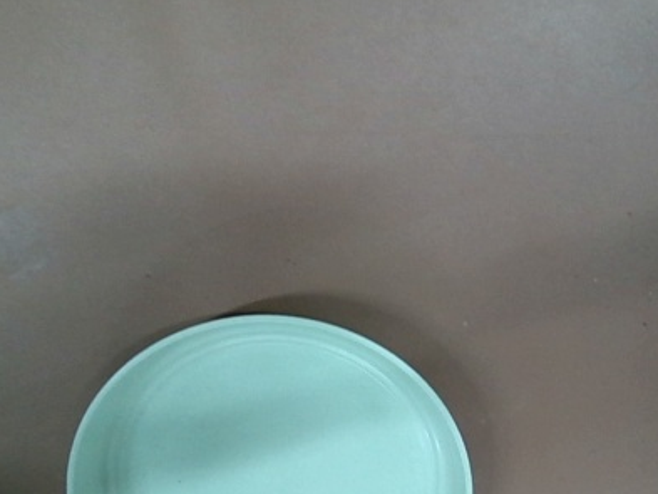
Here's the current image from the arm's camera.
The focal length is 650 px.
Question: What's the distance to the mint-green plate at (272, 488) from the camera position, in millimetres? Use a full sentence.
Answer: The camera sees the mint-green plate at (272, 488) at a depth of 334 mm.

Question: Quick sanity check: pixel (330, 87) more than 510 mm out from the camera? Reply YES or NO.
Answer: NO

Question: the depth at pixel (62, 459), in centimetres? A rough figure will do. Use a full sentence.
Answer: Measured from the camera, pixel (62, 459) is 34 cm away.

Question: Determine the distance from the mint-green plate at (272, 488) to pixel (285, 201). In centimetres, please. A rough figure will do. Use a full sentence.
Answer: The estimated distance from pixel (285, 201) to the mint-green plate at (272, 488) is 15 cm.

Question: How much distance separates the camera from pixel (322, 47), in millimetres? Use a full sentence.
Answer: The distance from the camera to pixel (322, 47) is 296 mm.

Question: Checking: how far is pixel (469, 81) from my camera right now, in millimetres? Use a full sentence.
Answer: Pixel (469, 81) has a depth from the camera of 297 mm.

